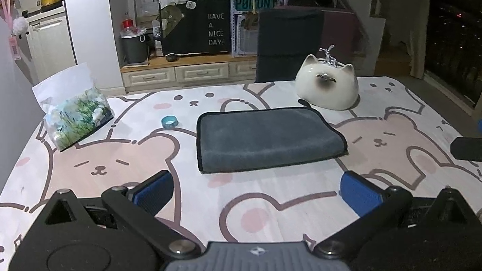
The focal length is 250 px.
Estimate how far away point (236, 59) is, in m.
2.219
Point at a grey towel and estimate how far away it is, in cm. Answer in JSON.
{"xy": [264, 137], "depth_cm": 53.4}
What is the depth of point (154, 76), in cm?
213.4
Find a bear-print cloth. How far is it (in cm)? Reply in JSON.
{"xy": [393, 144], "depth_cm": 53.8}
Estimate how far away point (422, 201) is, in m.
0.083
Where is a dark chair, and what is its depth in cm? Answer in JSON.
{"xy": [288, 43], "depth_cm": 134.8}
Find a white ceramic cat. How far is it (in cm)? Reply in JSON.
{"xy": [327, 85], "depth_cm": 62.3}
